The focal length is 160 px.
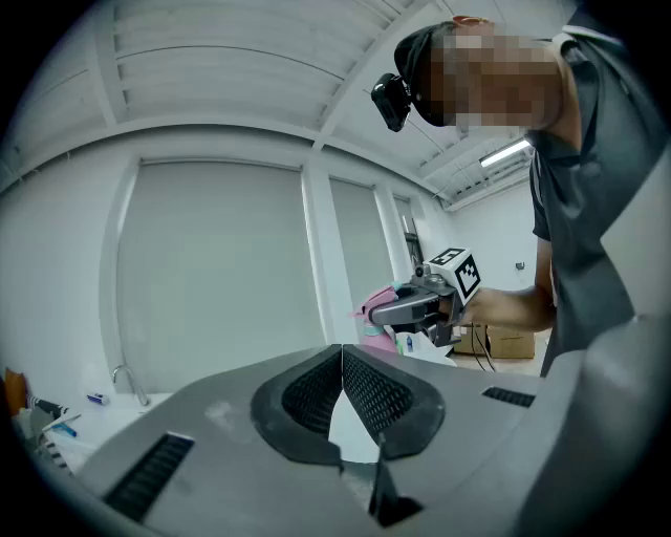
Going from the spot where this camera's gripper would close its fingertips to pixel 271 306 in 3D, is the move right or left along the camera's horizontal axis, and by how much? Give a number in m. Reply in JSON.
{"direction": "left", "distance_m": 0.494}

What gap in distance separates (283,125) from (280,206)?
712 millimetres

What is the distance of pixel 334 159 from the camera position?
4.883 feet

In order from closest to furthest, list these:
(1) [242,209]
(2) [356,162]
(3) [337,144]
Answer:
(1) [242,209] → (3) [337,144] → (2) [356,162]

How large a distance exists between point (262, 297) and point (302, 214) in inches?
31.20

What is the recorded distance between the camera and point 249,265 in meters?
1.07

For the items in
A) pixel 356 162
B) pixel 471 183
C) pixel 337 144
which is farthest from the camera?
pixel 471 183

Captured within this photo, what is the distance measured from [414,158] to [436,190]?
2.970ft

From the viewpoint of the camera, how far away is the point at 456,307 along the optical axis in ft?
0.72

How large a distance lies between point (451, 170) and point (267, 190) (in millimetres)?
2819

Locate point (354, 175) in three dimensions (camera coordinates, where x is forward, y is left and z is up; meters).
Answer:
(1.712, -0.208, 1.102)

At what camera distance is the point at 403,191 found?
220.5 centimetres

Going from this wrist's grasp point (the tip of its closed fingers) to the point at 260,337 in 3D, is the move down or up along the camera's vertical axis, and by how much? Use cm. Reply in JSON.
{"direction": "down", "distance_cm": 43.6}

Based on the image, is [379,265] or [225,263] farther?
[379,265]

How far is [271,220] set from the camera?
3.973 ft

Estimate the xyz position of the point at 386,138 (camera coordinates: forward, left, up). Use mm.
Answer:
(1505, -573, 1518)

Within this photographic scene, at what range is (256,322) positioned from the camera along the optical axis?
1021 mm

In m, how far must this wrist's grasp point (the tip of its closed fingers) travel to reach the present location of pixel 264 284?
1.13

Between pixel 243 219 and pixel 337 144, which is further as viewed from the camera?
pixel 337 144

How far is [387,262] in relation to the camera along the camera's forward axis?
5.997ft

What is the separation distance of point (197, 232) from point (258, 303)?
0.69 m

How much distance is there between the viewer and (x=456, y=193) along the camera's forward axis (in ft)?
9.34

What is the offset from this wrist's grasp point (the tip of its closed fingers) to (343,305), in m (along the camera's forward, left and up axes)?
(1.107, -0.039, -0.238)

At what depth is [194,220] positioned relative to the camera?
89.8 cm

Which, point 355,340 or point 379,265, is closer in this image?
point 355,340

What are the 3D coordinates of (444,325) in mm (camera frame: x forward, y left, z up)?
(235, -184, -99)

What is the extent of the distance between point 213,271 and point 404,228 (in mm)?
2359
